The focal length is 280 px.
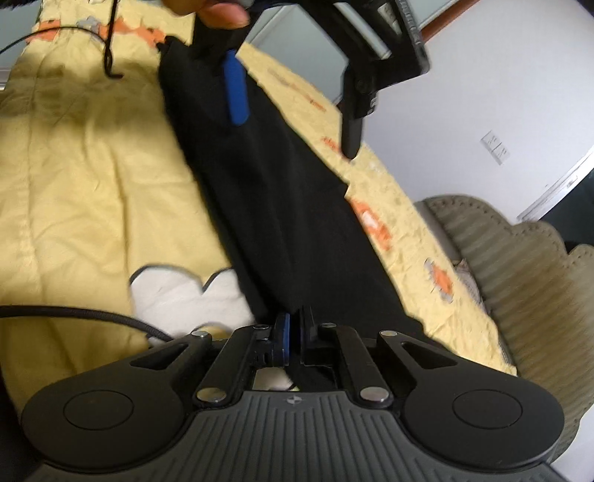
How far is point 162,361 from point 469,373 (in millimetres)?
87

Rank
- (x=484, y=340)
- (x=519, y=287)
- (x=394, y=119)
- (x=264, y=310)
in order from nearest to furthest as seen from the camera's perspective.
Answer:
(x=264, y=310), (x=484, y=340), (x=519, y=287), (x=394, y=119)

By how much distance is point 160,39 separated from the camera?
24.2 cm

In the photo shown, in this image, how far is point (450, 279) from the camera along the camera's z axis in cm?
67.5

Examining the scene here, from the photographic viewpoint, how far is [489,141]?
3.599 feet

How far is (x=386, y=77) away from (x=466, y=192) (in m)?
1.43

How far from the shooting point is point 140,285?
110 mm

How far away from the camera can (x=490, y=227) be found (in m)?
1.12

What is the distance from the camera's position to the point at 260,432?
0.146ft

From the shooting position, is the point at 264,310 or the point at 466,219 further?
the point at 466,219

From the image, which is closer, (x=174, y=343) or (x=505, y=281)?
(x=174, y=343)

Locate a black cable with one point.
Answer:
[74,315]

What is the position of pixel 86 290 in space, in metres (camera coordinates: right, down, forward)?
(-0.084, 0.017, 0.088)

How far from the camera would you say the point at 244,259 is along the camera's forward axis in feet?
0.51

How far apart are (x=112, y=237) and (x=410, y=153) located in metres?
1.51

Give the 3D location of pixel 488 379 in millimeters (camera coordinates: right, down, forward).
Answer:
(50, 34, 53)

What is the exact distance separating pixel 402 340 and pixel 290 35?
1283mm

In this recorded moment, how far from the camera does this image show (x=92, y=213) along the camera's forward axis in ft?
0.35
